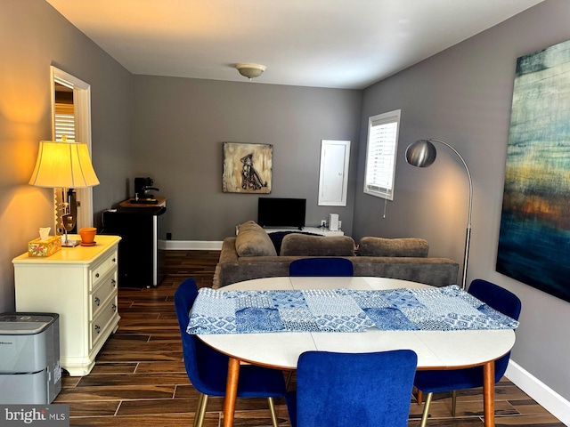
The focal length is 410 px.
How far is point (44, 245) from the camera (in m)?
2.609
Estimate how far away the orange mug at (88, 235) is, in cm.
293.4
